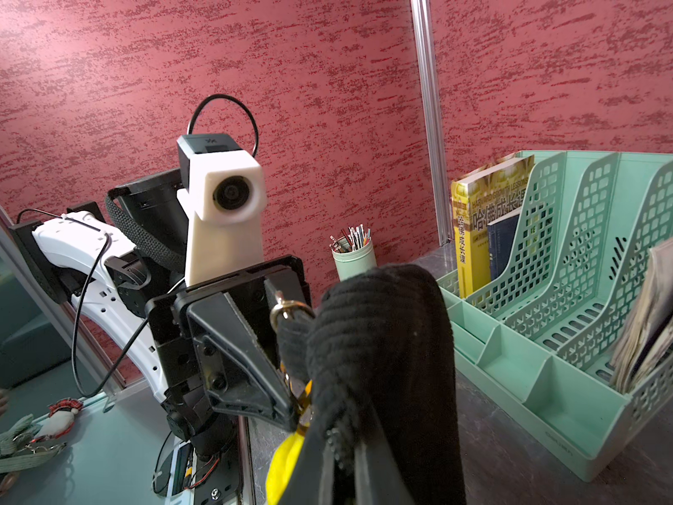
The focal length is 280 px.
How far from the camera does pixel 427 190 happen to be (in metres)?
0.894

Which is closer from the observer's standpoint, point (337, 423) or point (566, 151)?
point (337, 423)

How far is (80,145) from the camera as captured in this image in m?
0.569

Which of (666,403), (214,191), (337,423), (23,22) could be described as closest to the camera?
(337,423)

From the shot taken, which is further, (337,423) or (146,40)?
(146,40)

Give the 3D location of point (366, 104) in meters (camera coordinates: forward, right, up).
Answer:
(0.746, 0.079, 0.366)

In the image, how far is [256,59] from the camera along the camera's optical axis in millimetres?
629

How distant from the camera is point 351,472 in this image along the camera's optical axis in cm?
6.4

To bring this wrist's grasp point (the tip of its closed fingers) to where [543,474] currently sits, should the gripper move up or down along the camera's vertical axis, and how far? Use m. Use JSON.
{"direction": "down", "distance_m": 0.207}

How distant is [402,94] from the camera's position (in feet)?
2.529

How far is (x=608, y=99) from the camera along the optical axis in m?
0.453

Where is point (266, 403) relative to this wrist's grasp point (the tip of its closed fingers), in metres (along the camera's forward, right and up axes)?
(0.040, -0.035, -0.018)

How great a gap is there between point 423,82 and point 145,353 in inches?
33.49

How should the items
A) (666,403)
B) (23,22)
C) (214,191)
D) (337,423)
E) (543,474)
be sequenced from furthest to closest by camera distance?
(23,22) → (666,403) → (543,474) → (214,191) → (337,423)

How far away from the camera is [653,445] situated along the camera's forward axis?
345mm

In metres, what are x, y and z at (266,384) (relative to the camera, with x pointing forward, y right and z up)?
(0.126, -0.031, -0.054)

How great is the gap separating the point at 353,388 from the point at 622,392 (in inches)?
19.75

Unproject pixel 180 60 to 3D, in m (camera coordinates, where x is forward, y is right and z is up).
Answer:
(0.583, -0.322, 0.370)

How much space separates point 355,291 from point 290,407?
0.223ft

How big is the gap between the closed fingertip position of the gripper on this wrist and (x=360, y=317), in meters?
0.039

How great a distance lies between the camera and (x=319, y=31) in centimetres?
65.4

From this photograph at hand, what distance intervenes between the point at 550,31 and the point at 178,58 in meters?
0.710

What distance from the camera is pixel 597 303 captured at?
1.768 ft

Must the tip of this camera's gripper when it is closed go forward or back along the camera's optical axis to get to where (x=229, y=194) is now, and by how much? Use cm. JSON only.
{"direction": "forward", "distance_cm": 5.3}

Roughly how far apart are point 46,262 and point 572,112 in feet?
2.830

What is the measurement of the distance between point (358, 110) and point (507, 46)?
34.4 centimetres

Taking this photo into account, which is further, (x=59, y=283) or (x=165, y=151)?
(x=165, y=151)
